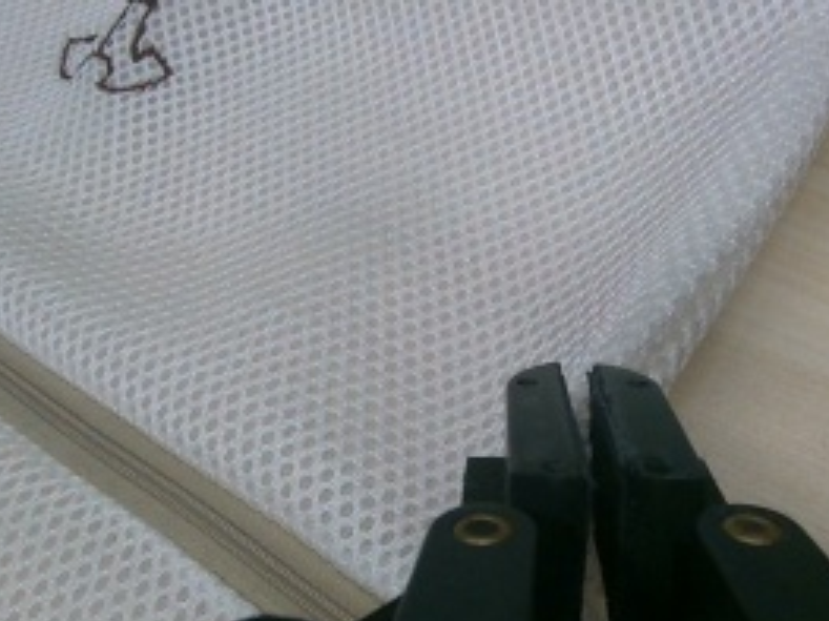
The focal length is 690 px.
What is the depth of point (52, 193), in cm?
18.4
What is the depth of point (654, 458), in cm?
7.7
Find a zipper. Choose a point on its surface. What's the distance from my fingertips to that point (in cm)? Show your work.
Where the fingertips would meet: at (570, 417), depth ≈ 11.2 cm
Zipper: at (241, 543), depth ≈ 12.1 cm
Forward = object depth - fingertip depth = 12.1 - 11.2 = 0.9 cm
Right of the fingertips ≈ -5.8 cm
Down from the fingertips ≈ 2.3 cm
Straight-line distance = sqrt(forward^2 + right^2 + down^2) = sqrt(0.9^2 + (-5.8)^2 + 2.3^2) = 6.3 cm
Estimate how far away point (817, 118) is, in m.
0.157
